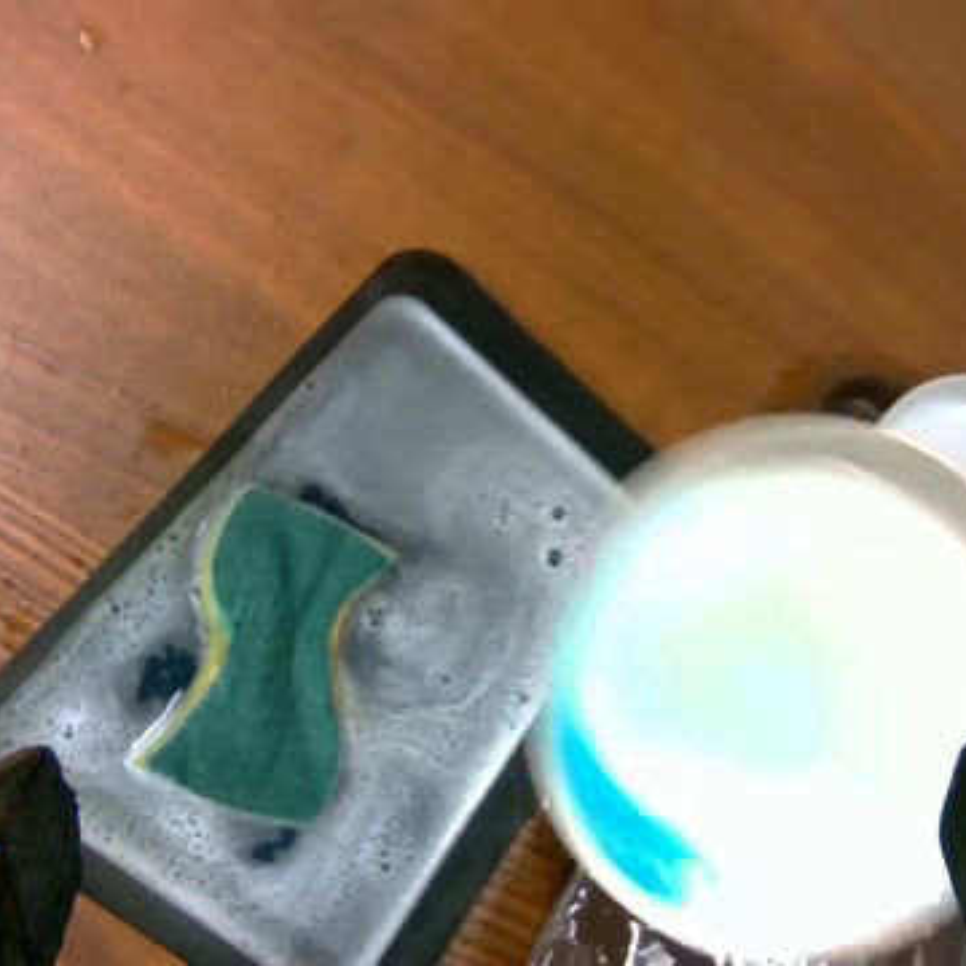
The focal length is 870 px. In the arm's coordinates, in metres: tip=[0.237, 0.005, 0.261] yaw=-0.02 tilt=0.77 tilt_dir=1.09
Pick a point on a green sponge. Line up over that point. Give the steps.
Green sponge: at (245, 747)
Spot straight below the gripper: (232, 703)
Gap right in the picture: about 0.006 m
Gap up in the picture: about -0.016 m
Picture right, in the arm's axes = (cos(yaw), sin(yaw)) = (cos(-0.02), sin(-0.02)) = (1.000, -0.020)
Picture up, in the arm's axes = (-sin(yaw), cos(yaw)) = (0.020, 1.000)
Move = gap right * picture right + gap up * picture up = 0.006 * (1.000, -0.020) + (-0.016) * (0.020, 1.000) = (0.006, -0.016) m
Goal = tip + move = (0.237, 0.005) + (0.006, -0.016) = (0.243, -0.011) m
Length of the move = sqrt(0.006^2 + (-0.016)^2) = 0.017 m
Lined up before moving (within 0.02 m)? 0.017 < 0.02, so yes
